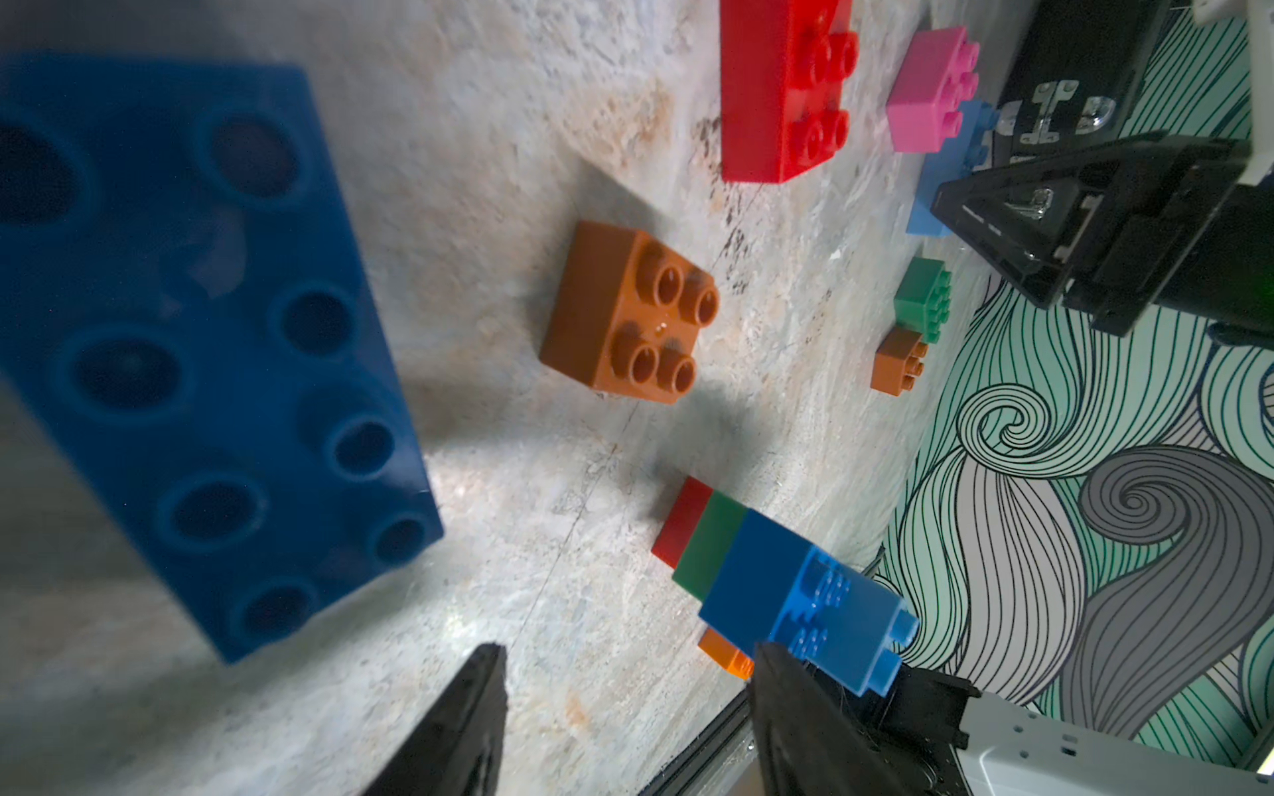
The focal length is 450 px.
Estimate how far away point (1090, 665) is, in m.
0.586
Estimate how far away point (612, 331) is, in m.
0.093
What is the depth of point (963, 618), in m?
0.670
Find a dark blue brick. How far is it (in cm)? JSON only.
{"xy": [172, 343], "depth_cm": 4.4}
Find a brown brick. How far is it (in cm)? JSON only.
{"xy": [626, 312], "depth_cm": 9.4}
